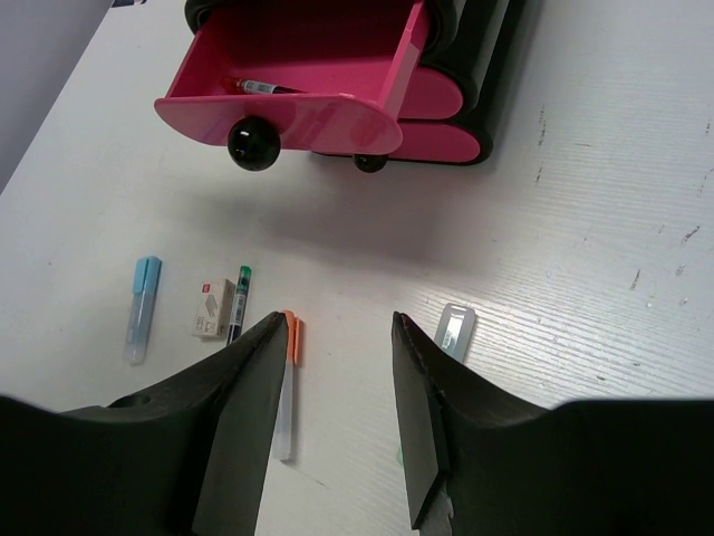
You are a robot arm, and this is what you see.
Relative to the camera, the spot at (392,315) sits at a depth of 13.7 in.
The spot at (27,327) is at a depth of 22.2 in.
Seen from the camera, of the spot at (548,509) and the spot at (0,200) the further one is the spot at (0,200).
